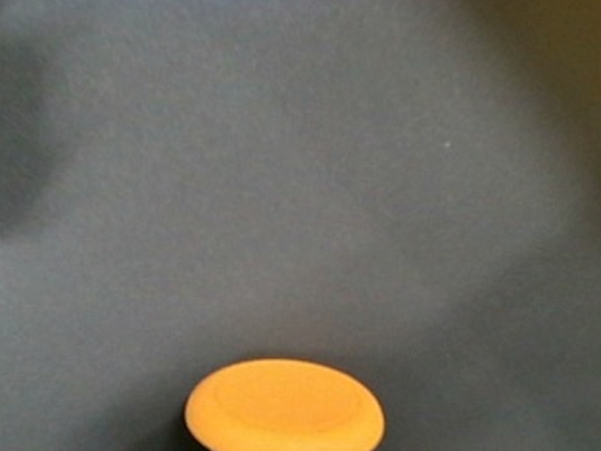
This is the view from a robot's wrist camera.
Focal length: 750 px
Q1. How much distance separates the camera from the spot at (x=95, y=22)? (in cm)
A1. ~15 cm

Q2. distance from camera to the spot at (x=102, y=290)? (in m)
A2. ~0.16 m

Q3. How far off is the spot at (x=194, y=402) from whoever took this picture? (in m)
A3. ~0.15 m

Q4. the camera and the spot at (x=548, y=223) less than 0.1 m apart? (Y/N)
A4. N

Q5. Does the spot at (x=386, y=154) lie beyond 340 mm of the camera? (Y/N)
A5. N

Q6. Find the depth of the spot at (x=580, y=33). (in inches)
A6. ~6 in

